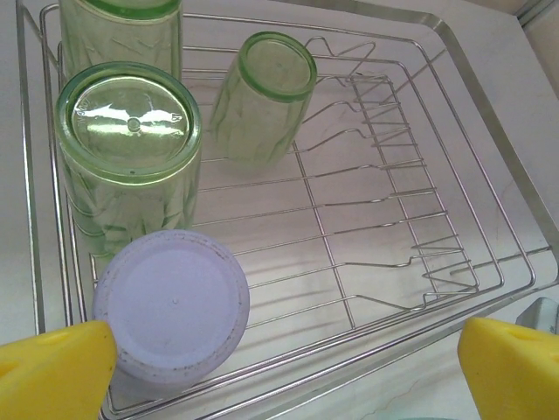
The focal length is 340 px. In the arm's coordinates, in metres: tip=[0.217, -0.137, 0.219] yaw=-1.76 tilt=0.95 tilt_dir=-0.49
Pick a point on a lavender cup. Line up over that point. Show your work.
Lavender cup: pixel (170, 311)
Going straight down, the gripper lands at: (236, 348)
Gap right in the image ≈ -0.028 m
Gap up in the image ≈ 0.012 m
Image right, in the arm's axes = (cos(yaw), sin(yaw)) = (cos(-1.76), sin(-1.76)) = (-0.188, -0.982)
Image up, in the arm's axes = (-sin(yaw), cos(yaw)) = (0.982, -0.188)
Move = gap right × image right + gap up × image up = -0.028 × (-0.188, -0.982) + 0.012 × (0.982, -0.188) = (0.017, 0.025) m
Target = tip + move = (0.217, -0.137) + (0.017, 0.025) = (0.234, -0.112) m
Length of the move = √(0.017² + 0.025²) = 0.030 m
Lined up before the move (within 0.02 m)? 0.030 ≥ 0.02, so no
